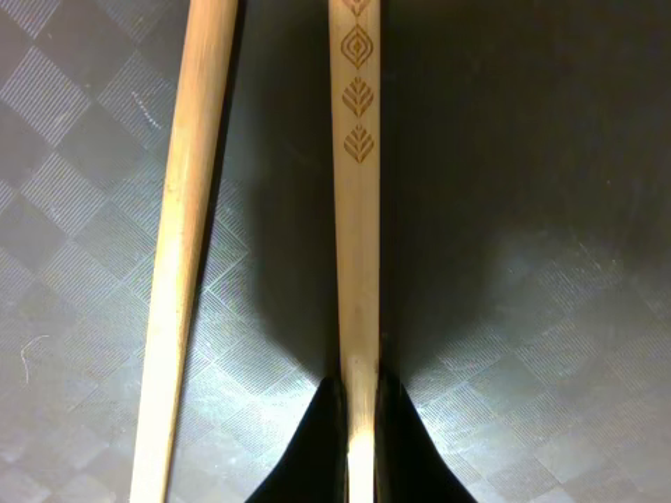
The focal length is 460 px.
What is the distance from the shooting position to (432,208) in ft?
0.266

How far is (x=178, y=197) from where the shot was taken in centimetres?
8.3

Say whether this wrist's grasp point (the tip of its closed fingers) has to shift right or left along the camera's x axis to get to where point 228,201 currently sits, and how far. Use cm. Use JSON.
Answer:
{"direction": "left", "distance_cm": 2.3}

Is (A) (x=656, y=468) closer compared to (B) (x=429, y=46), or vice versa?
(B) (x=429, y=46)

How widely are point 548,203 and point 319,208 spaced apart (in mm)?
41

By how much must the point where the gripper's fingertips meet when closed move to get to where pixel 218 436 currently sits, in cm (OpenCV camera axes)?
(-3.0, 0.8, 1.1)

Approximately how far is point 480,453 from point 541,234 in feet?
0.174

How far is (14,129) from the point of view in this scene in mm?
84

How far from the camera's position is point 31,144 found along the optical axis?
0.277 ft

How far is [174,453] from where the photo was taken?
0.359 ft

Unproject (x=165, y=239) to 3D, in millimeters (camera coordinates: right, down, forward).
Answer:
(-32, -2, 87)

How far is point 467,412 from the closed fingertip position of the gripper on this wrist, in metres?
0.026

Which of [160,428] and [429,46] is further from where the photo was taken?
[160,428]

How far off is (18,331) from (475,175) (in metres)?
0.101

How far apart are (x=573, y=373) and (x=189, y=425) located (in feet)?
0.279

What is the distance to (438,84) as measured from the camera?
0.073m

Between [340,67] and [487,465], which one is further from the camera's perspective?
[487,465]

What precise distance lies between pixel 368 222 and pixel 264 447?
0.199 ft

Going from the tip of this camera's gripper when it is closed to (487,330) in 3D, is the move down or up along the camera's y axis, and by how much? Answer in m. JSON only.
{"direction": "up", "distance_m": 0.019}

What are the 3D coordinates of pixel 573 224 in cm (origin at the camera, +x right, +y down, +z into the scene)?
(4.3, -0.5, 8.0)

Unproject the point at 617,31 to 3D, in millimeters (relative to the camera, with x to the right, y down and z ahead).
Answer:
(44, -34, 68)

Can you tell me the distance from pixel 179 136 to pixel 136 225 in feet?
0.069

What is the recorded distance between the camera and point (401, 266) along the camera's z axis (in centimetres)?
8.6

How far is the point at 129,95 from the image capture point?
0.260 ft

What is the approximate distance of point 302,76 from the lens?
7.5 cm
